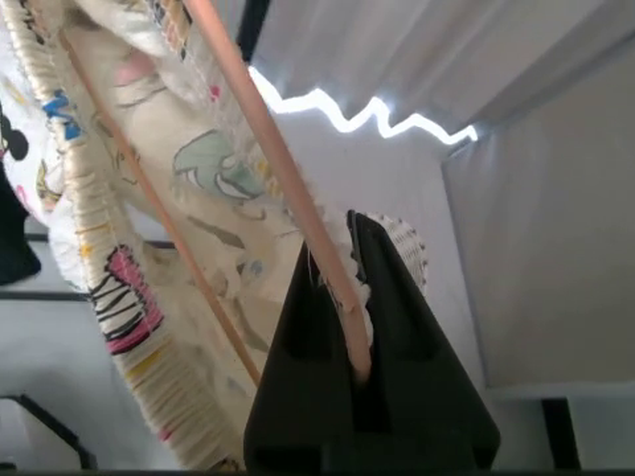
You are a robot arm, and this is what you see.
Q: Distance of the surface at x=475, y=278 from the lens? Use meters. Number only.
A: 1.45
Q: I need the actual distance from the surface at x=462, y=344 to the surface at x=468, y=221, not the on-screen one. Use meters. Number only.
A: 0.42
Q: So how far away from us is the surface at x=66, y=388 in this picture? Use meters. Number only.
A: 0.97
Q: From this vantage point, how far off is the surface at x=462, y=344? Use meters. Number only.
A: 1.43
